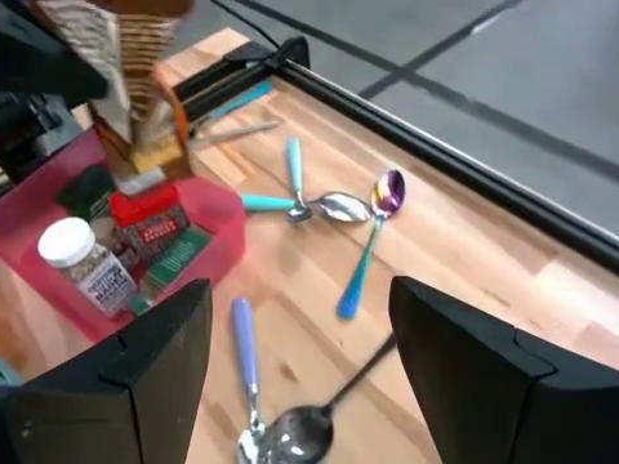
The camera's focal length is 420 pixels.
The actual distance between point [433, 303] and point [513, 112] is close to 1.990 meters.
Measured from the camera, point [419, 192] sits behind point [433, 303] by 0.380 meters.
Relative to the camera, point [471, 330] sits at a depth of 0.080 meters.
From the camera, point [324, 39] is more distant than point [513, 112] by 0.495 meters.
